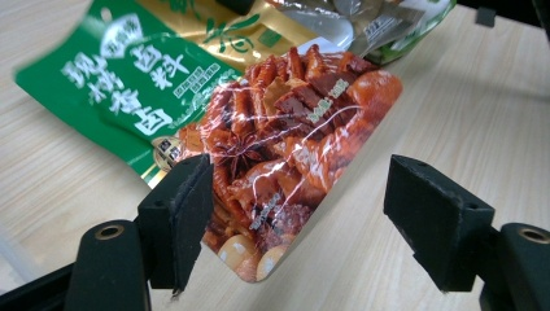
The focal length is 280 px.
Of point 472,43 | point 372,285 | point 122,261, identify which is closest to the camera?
point 122,261

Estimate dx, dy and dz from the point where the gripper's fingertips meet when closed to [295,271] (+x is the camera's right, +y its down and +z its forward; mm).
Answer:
(1, 57, 43)

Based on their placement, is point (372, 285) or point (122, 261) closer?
point (122, 261)

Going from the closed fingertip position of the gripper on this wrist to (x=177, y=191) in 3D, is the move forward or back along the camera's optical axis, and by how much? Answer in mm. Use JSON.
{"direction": "back", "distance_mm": 38}

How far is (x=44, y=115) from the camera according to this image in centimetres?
21.5

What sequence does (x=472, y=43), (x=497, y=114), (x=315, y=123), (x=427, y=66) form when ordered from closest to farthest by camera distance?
(x=315, y=123) → (x=497, y=114) → (x=427, y=66) → (x=472, y=43)

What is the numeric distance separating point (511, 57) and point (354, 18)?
199 mm

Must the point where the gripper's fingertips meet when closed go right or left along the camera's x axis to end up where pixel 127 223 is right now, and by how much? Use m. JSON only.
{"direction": "left", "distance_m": 0.046}

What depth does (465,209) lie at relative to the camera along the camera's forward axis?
2.64 inches

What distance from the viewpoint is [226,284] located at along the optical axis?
0.150 metres

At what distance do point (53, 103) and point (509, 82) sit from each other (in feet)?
1.311

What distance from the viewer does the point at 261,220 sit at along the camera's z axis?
0.164 meters

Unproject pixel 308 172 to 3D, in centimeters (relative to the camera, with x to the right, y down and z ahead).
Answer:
(2.1, 1.1, 17.7)

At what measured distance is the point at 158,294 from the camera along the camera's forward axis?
0.476ft

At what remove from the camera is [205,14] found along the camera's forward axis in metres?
0.228

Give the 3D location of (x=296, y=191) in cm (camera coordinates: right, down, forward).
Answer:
(1.3, 2.2, 17.2)

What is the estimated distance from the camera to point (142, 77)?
0.699ft

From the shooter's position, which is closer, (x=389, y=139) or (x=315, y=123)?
(x=315, y=123)

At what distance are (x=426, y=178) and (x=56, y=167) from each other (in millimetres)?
219

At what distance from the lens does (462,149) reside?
8.52 inches

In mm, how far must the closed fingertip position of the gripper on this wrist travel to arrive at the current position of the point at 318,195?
65

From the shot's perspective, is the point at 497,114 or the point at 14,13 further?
the point at 14,13

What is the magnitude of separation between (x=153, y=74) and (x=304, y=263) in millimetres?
172

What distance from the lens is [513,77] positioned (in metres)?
0.277

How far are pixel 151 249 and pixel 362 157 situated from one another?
0.169 metres

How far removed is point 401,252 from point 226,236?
0.339 ft

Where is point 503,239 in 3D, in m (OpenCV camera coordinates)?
(0.051, 0.019, 0.062)
